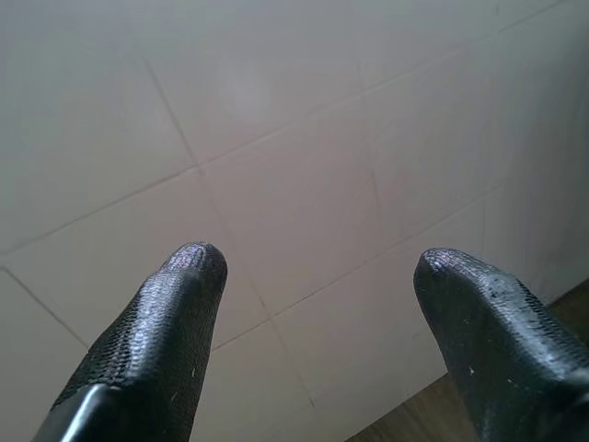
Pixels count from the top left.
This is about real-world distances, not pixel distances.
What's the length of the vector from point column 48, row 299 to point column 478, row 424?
Approx. 43 cm.
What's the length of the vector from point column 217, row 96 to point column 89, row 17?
Approx. 11 cm.
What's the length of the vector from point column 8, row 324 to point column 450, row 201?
Approx. 59 cm.
